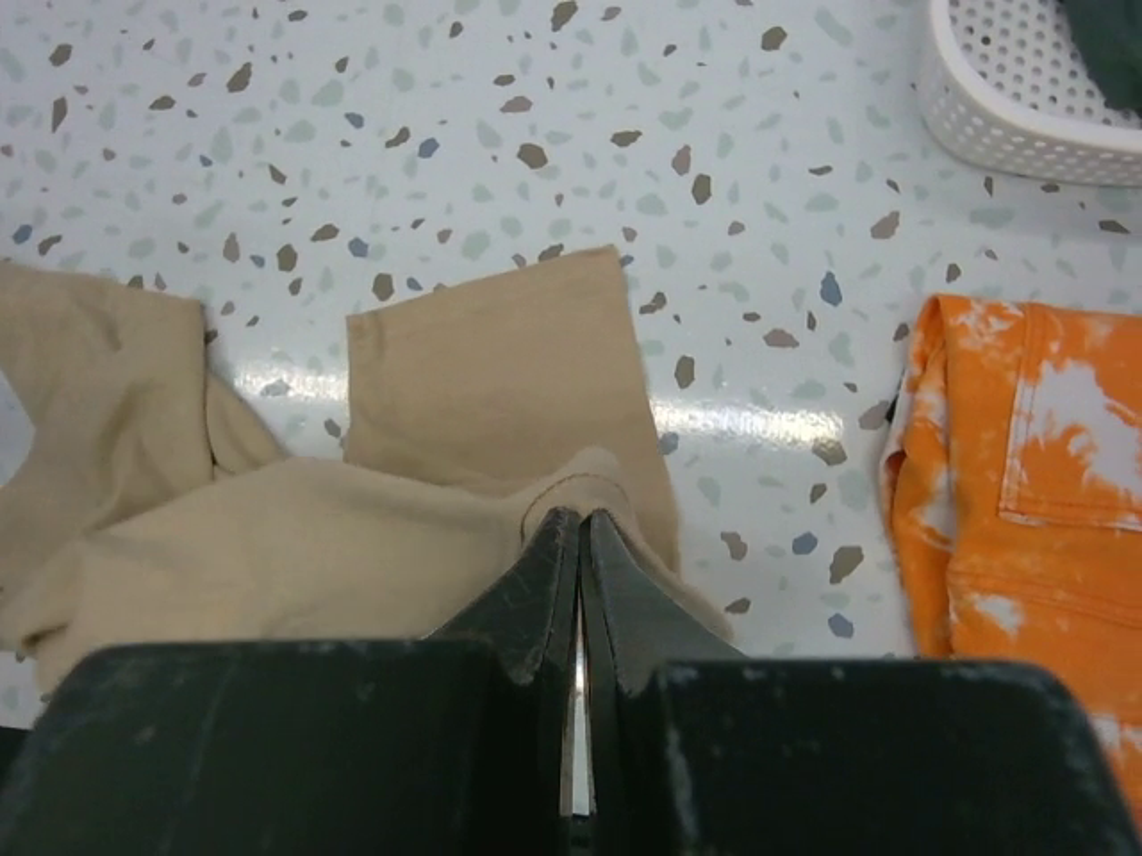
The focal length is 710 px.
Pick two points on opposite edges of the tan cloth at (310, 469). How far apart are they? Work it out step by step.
Physical size: about 42.3 cm
Edges: (14, 477), (660, 461)
Size in the image = sqrt((660 - 14)^2 + (477 - 461)^2) = 646 px
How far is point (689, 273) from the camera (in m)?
0.44
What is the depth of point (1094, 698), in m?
0.33
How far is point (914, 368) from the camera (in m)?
0.40
